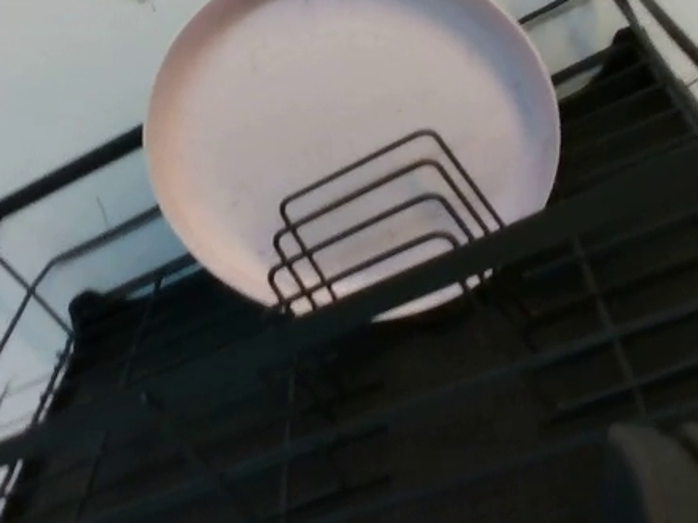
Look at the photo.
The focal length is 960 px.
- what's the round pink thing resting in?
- a black wire dish rack
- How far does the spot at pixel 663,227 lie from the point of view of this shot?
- approx. 44.8 centimeters
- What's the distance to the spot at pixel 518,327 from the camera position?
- approx. 44.0 centimeters
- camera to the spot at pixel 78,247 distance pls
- approx. 64.6 centimeters
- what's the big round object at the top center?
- a pink plate
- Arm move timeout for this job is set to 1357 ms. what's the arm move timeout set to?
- 1357 ms
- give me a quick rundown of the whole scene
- A tilted view looks into a black wire dish rack with a dark base. One pale pink plate stands upright behind a set of bent wire dividers. A pale surface shows behind the rack, and a blurry grey shape sits in the lower right corner.
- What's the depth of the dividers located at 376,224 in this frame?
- approx. 49.7 centimeters
